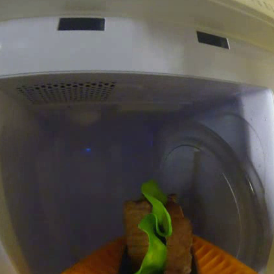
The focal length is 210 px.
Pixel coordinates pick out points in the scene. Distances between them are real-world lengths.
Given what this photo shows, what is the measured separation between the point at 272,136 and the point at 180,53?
3.52 inches

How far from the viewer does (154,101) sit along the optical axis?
15.6 centimetres

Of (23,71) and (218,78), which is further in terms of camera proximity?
(218,78)

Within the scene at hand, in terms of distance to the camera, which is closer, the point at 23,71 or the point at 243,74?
the point at 23,71

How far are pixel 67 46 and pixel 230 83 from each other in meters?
0.093

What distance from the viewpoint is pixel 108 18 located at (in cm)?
8.8

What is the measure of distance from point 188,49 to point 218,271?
0.133m

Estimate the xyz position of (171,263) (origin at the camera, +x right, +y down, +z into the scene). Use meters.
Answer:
(0.016, 0.074, 0.087)

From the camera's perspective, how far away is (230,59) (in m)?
0.110

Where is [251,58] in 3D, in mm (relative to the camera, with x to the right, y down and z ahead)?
(75, -62, 115)

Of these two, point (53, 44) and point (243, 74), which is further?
point (243, 74)

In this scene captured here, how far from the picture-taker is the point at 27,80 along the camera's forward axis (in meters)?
0.086

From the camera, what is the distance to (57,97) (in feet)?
0.425

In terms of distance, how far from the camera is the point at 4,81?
0.260ft

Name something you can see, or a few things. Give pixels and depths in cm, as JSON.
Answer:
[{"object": "sandwich", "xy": [159, 250], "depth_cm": 9.3}]

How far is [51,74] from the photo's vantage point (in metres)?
0.084

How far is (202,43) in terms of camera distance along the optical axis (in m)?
0.104

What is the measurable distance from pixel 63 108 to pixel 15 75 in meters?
0.092
